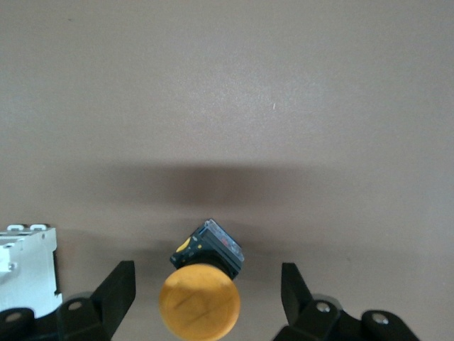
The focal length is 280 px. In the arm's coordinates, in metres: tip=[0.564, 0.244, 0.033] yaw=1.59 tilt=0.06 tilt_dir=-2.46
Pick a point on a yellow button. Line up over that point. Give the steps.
Yellow button: at (200, 299)
Going straight down, the gripper lands at: (210, 271)
Error right in the image: about -0.001 m
Error up in the image: about 0.003 m
Image right, in the arm's axes = (cos(yaw), sin(yaw)) = (cos(1.59), sin(1.59)) = (-0.019, 1.000)
Image up, in the arm's axes = (-sin(yaw), cos(yaw)) = (-1.000, -0.019)
Move = error right * image right + error up * image up = -0.001 * (-0.019, 1.000) + 0.003 * (-1.000, -0.019) = (-0.003, -0.001) m
Goal = tip + move = (0.564, 0.244) + (-0.003, -0.001) = (0.561, 0.243) m
Length of the move = sqrt((-0.003)^2 + (-0.001)^2) = 0.003 m
Lined up to begin with (within 0.02 m)? 0.003 < 0.02, so yes
